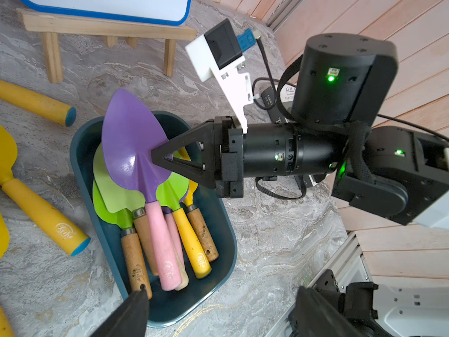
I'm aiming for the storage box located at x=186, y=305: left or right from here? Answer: It's left for the storage box located at x=186, y=305.
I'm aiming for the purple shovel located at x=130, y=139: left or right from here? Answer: It's left for the purple shovel located at x=130, y=139.
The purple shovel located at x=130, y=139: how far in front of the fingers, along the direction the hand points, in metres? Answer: The purple shovel located at x=130, y=139: 0.137 m.
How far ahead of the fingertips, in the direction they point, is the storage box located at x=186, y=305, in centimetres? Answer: 9.5 cm ahead.
